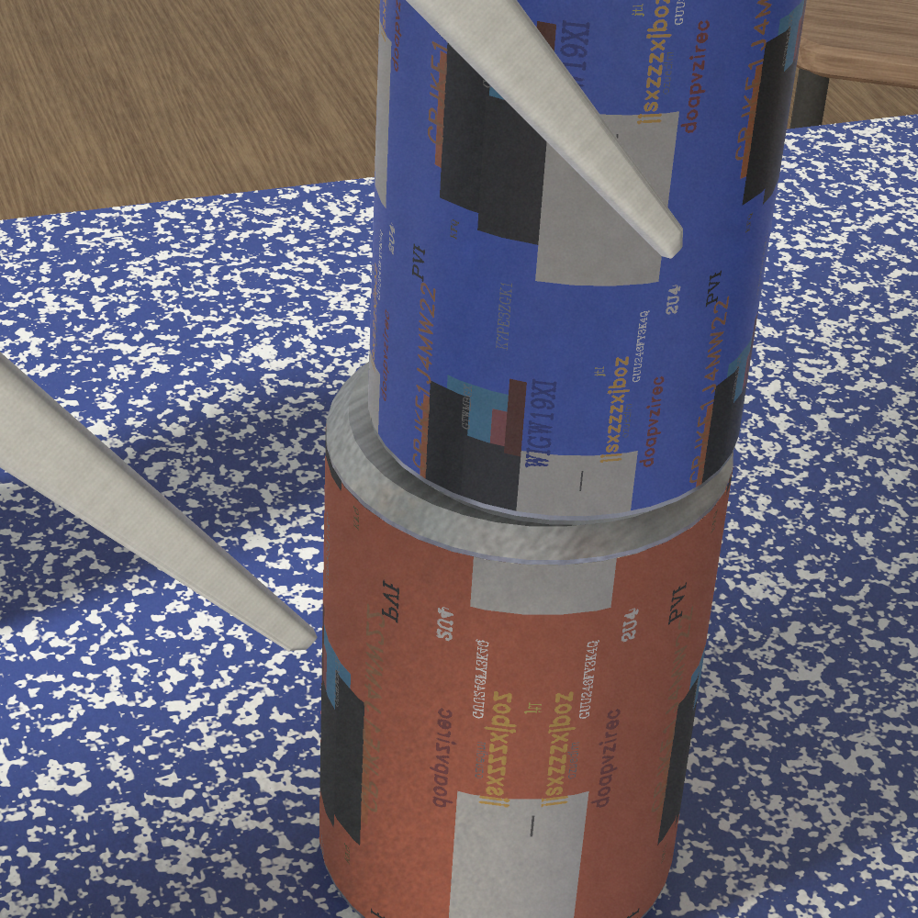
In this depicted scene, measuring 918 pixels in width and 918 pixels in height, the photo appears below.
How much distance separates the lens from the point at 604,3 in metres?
0.30

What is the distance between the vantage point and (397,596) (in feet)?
1.21

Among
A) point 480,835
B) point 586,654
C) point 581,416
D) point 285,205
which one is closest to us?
point 581,416

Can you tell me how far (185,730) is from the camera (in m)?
0.47

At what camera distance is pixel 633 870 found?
412mm

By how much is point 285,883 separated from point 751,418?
211 mm

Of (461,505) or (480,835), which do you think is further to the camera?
(480,835)

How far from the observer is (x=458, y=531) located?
356mm

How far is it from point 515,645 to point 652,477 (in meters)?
0.04

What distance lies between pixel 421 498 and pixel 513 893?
88 mm

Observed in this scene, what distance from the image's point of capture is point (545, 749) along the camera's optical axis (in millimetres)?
379

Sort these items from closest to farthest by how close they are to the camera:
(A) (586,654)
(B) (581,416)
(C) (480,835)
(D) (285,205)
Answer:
(B) (581,416) < (A) (586,654) < (C) (480,835) < (D) (285,205)

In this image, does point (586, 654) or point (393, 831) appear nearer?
point (586, 654)

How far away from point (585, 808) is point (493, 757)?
2.3cm

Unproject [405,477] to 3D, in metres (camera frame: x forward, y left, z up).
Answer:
(0.364, 0.009, -0.003)

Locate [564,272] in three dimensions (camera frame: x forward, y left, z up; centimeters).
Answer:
(32.2, -1.6, 2.8)

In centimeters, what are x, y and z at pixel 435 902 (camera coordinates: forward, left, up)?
(40.5, 0.4, -8.5)

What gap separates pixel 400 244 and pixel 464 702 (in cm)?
8.6

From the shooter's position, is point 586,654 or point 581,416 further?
point 586,654

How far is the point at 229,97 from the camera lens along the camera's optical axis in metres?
2.77

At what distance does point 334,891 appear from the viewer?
43.3 centimetres

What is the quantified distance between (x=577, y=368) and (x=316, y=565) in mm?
198

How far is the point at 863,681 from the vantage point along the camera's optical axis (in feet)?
1.62
